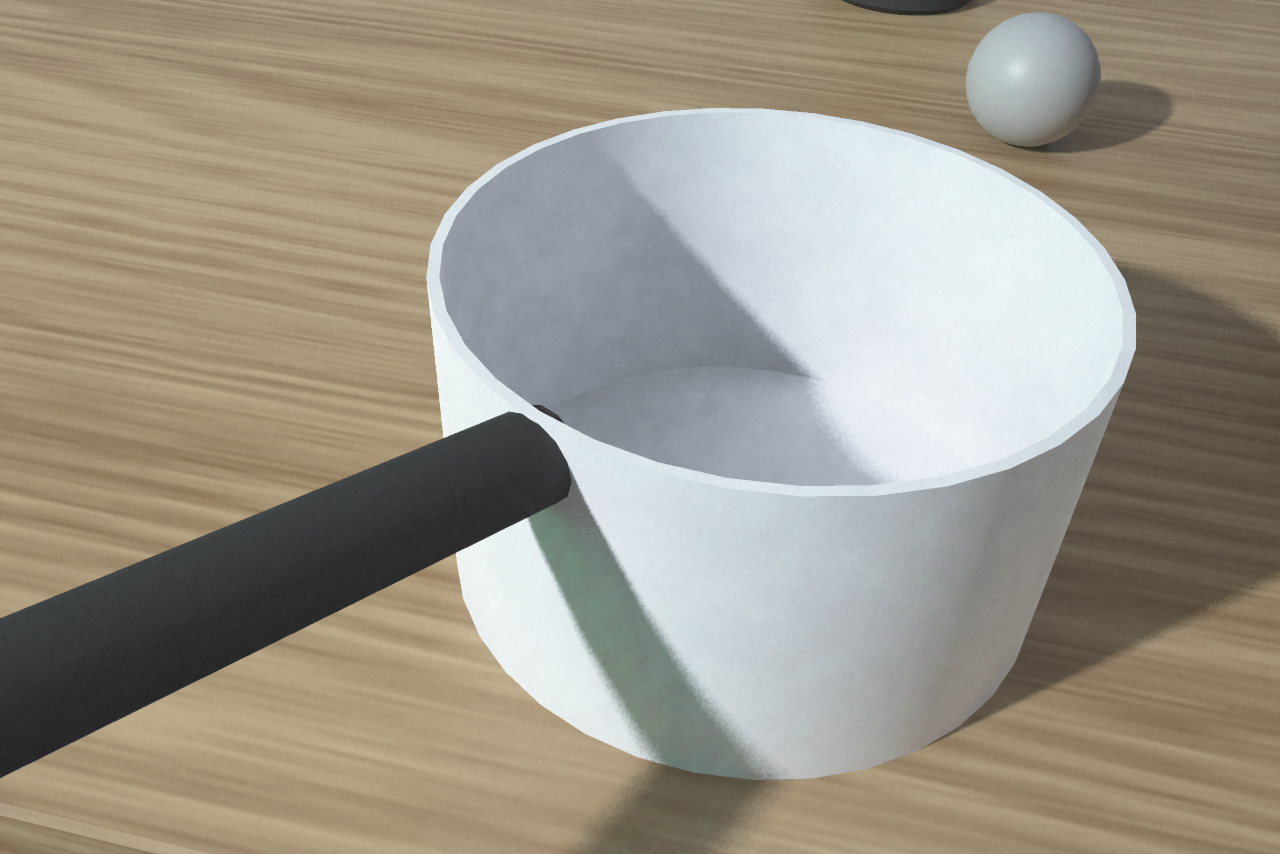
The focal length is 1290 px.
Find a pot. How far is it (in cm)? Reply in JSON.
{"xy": [709, 361], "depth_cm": 43.3}
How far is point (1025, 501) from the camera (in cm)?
27.2
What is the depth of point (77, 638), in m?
0.193
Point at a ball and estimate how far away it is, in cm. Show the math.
Location: (1033, 79)
Opposite edges: (987, 33), (1078, 124)
Span in the image = √((1078 - 987)² + (124 - 33)²) = 129 px
Physical span ≈ 5.5 cm
Depth = focal length · physical span / span in the image = 1290 · 5.5 / 129 = 55.0 cm
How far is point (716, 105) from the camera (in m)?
0.599
